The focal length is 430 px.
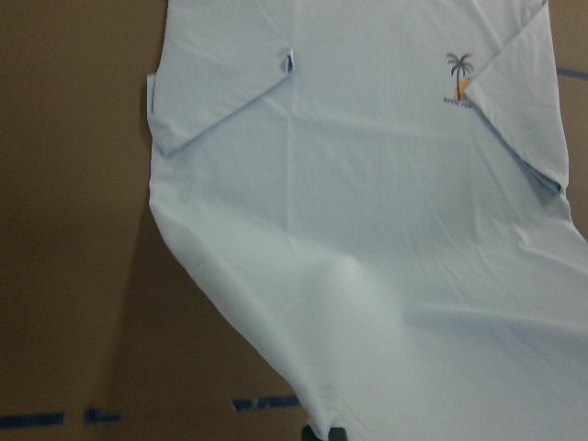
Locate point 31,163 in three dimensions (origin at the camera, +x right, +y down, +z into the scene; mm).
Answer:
(-238, -54, 387)

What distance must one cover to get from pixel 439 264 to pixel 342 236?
124 mm

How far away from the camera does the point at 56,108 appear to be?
0.398 m

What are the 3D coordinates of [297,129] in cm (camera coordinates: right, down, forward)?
(0.3, -10.2, 46.4)

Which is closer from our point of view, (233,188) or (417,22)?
(233,188)

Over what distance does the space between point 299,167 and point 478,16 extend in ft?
1.078

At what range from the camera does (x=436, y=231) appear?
0.498m

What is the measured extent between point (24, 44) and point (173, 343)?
1.026 ft

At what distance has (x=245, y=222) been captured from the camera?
43.6cm

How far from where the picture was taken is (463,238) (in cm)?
50.7

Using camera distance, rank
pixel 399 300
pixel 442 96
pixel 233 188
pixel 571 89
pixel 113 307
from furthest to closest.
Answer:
1. pixel 571 89
2. pixel 442 96
3. pixel 399 300
4. pixel 233 188
5. pixel 113 307

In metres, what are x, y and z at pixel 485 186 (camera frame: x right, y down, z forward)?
(0.235, -0.044, 0.526)

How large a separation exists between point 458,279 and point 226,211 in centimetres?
28.0

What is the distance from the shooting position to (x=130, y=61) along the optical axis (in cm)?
42.3

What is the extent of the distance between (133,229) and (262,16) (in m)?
0.267

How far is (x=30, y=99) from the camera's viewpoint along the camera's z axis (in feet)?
1.288

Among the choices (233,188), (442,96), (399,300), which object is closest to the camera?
(233,188)

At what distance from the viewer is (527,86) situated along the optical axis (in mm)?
567

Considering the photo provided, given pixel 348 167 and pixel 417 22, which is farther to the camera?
pixel 417 22

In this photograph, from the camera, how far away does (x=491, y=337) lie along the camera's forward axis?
0.493 metres

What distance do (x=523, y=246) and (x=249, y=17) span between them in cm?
42.4

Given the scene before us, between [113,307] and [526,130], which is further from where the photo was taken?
[526,130]

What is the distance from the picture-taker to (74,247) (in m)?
0.389
